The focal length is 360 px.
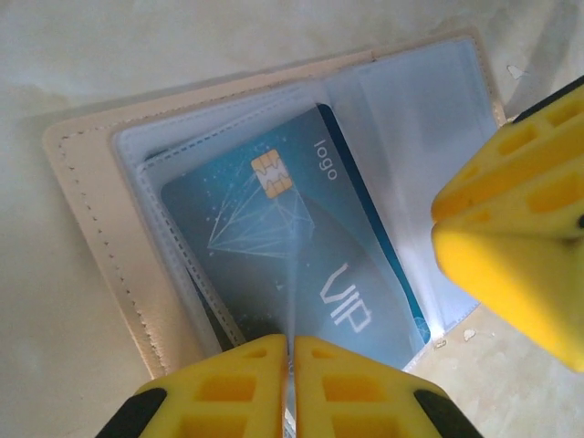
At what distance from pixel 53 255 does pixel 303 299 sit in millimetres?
63

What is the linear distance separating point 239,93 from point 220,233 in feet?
0.141

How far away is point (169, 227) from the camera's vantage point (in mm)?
88

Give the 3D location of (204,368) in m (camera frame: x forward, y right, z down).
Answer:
(0.072, -0.016, 0.029)

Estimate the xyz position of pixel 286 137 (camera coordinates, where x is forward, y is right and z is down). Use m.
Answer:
(0.101, 0.000, -0.024)

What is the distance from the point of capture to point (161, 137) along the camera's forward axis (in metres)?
0.090

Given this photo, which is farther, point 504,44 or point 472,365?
point 504,44

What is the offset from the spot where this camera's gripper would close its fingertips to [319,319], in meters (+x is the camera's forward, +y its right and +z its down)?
(0.008, 0.009, -0.007)

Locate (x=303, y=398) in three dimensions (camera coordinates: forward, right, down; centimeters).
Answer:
(6.2, 0.3, 3.0)

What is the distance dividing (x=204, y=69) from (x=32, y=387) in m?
0.089

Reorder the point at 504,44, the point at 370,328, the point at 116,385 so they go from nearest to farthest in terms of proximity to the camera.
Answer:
the point at 116,385, the point at 370,328, the point at 504,44

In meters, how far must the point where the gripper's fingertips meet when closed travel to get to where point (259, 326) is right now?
0.010

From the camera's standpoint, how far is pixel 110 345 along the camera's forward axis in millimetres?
86

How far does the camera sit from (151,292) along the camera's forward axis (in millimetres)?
88

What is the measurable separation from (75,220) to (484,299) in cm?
9.9

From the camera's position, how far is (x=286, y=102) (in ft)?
0.346

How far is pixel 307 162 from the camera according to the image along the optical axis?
0.103 metres

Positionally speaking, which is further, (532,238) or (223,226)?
(223,226)

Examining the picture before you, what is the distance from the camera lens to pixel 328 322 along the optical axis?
0.103 meters

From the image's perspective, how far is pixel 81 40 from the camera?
0.088m

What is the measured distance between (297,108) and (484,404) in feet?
0.444

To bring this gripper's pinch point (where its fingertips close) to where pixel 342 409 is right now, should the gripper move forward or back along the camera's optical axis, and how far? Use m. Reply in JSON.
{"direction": "back", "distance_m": 0.035}

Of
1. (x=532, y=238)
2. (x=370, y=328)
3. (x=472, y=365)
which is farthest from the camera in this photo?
(x=472, y=365)

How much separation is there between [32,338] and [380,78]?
127mm

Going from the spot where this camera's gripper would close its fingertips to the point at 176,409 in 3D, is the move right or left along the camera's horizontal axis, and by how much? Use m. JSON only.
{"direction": "left", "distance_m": 0.019}

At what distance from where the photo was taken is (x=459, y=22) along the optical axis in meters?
0.153
